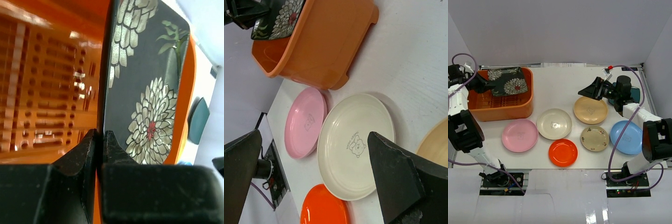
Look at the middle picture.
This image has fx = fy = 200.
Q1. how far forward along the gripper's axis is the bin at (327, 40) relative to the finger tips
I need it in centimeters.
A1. about 27.3 cm

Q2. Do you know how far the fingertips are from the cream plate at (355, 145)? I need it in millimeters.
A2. about 249 mm

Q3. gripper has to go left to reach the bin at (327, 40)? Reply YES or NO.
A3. NO

